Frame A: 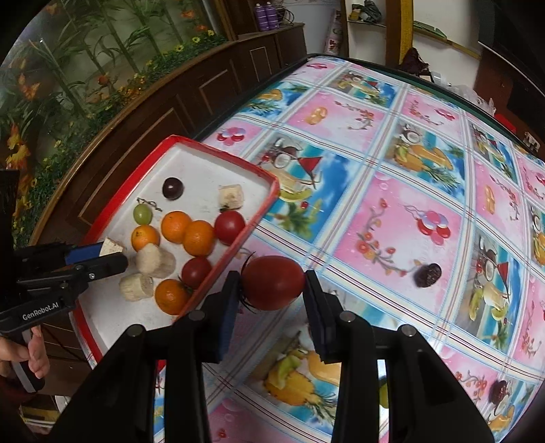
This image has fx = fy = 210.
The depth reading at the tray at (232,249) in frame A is 18 centimeters.
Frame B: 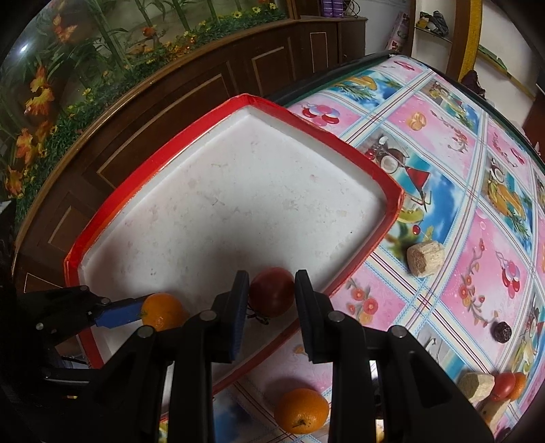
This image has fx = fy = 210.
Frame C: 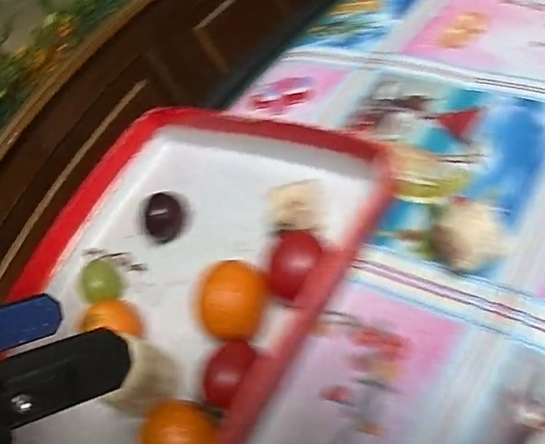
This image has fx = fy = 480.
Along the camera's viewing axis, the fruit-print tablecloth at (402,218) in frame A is 19 centimeters out.
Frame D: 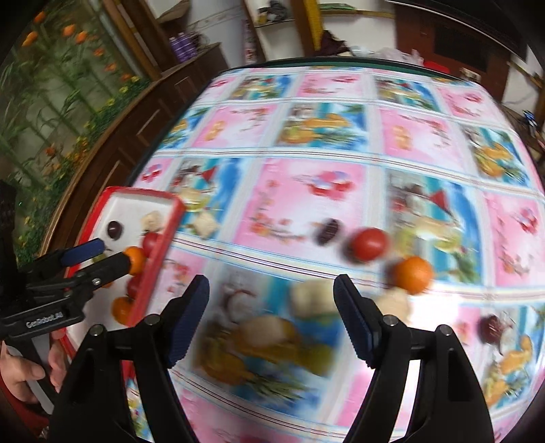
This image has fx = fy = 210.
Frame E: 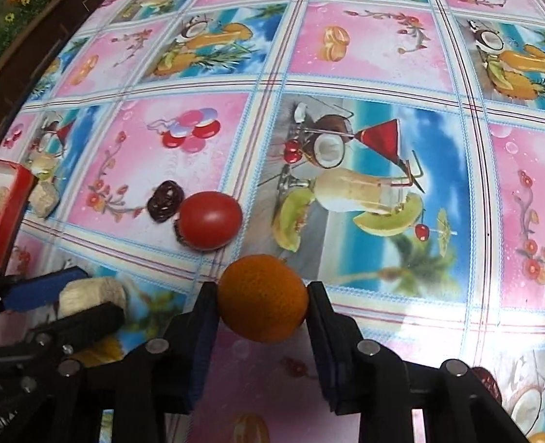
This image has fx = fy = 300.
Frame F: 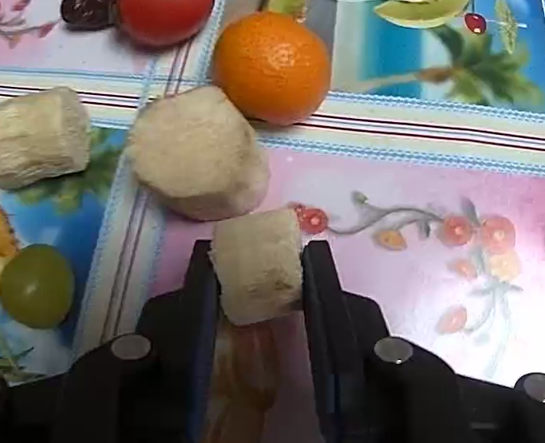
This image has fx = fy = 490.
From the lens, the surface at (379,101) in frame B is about 22 centimeters away.
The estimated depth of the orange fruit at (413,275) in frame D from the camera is 13 centimeters.
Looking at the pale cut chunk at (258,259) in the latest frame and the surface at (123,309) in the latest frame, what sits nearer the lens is the pale cut chunk at (258,259) in the latest frame.
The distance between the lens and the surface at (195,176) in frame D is 28 centimeters.
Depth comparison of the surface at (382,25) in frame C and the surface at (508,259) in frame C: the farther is the surface at (382,25) in frame C.
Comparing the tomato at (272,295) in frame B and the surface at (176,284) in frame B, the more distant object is the surface at (176,284) in frame B.
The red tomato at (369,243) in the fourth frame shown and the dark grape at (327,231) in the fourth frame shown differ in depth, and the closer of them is the red tomato.
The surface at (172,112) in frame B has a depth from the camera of 70 centimeters.
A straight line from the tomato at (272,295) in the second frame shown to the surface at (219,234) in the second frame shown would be 7 centimeters long.
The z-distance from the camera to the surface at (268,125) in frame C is 26 centimeters.
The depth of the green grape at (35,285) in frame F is 13 centimeters.
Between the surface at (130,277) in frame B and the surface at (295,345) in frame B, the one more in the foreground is the surface at (295,345) in frame B.
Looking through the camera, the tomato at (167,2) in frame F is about 14 centimeters away.
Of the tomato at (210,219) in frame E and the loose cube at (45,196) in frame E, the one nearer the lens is the tomato.
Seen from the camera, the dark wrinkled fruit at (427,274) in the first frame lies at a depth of 14 centimeters.
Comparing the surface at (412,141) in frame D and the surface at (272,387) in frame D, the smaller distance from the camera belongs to the surface at (272,387) in frame D.
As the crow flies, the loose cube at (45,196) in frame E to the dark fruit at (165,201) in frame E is 12 centimeters.
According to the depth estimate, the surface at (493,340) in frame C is 16 centimeters from the camera.
